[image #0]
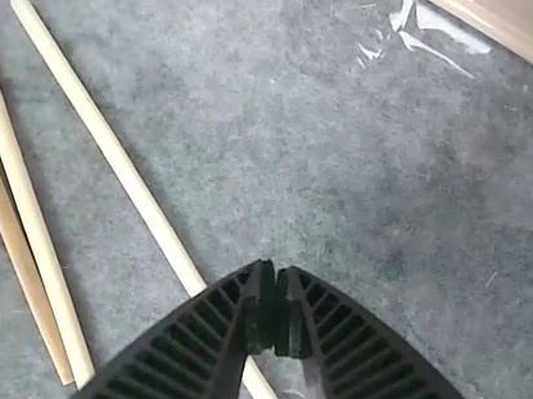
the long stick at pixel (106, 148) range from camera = 186 millimeters
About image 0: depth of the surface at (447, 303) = 169 millimeters
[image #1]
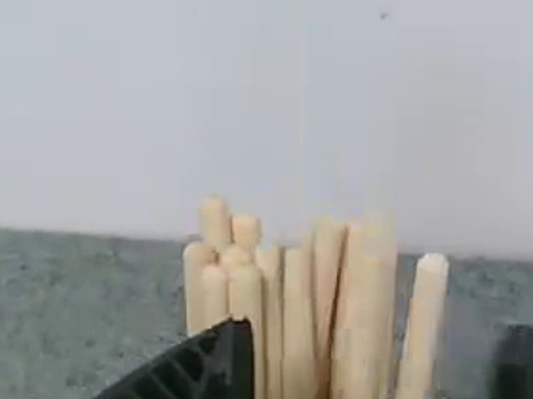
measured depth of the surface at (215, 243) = 157 millimeters
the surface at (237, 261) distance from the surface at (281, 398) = 25 millimeters
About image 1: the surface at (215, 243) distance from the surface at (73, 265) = 269 millimeters
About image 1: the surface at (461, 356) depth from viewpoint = 383 millimeters
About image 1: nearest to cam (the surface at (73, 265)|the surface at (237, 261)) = the surface at (237, 261)
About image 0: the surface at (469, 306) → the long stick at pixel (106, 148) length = 121 millimeters
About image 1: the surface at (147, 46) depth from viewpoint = 367 millimeters
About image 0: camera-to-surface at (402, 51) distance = 179 millimeters
